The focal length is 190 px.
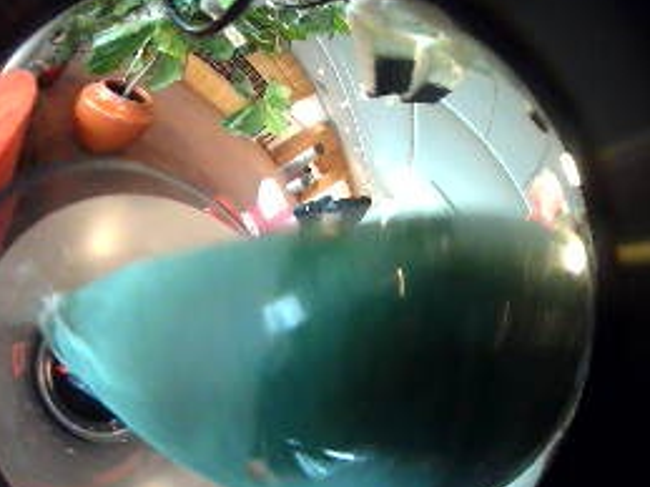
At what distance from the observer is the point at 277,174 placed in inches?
245.07

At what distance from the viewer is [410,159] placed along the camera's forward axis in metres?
3.688

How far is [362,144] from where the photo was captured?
4.956 meters

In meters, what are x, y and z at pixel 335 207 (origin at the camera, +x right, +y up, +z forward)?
(0.141, 0.482, 2.612)

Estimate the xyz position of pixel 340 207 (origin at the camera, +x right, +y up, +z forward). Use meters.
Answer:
(0.206, 0.480, 2.603)

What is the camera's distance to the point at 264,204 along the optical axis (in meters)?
1.415

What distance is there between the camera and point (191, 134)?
7.169 ft

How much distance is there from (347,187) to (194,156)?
5.188m

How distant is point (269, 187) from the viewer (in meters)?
1.437

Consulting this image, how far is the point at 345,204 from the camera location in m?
2.613

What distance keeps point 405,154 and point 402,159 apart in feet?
0.610

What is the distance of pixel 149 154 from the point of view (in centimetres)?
120.5

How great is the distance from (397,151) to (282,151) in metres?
3.925

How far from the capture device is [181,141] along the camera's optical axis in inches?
72.28

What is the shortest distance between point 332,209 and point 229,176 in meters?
1.582

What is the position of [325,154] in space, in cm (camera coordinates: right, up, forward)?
(13.4, 299.2, 639.5)
